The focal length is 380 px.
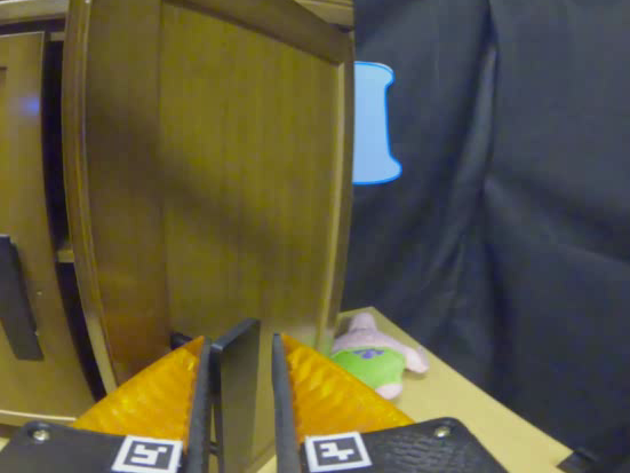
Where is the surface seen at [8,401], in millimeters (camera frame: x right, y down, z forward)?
(-335, 244, 278)

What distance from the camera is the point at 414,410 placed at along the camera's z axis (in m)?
0.575

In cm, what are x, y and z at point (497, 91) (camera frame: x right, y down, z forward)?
(58.7, -46.6, 94.8)

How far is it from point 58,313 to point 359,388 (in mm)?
296

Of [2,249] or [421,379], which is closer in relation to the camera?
[2,249]

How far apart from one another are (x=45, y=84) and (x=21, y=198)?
108mm

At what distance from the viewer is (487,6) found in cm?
86.6

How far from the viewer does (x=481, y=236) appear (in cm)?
110.3

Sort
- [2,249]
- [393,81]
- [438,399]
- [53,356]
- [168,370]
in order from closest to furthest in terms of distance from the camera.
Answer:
[168,370], [2,249], [53,356], [438,399], [393,81]

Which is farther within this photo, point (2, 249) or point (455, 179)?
point (455, 179)

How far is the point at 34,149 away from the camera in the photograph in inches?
8.48

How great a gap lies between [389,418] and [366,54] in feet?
2.848

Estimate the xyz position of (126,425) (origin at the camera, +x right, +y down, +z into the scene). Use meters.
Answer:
(-0.046, 0.060, 0.077)

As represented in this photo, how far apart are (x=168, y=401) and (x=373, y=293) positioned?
0.926 metres

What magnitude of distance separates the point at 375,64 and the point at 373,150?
0.775ft

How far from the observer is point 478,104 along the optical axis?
0.949m

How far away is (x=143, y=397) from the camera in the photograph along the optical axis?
92 millimetres

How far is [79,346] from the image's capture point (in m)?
0.305

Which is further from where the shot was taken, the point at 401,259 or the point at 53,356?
the point at 401,259

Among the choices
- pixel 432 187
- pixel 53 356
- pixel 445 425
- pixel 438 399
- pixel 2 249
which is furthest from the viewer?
pixel 432 187

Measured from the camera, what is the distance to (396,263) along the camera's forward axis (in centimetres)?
98.8

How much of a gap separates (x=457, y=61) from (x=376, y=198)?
1.686 ft

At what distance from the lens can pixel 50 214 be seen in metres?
0.244
